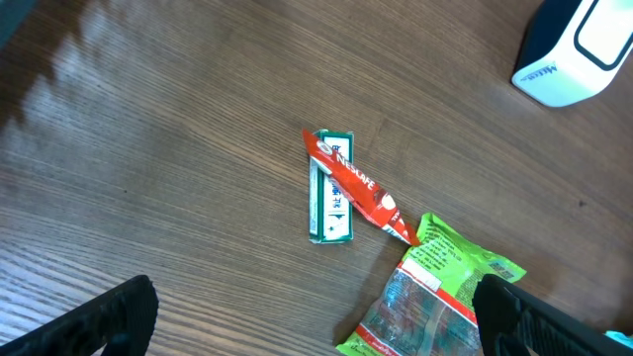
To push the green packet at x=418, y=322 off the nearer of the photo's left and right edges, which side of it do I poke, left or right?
left
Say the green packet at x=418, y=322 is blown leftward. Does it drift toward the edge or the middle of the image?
the middle
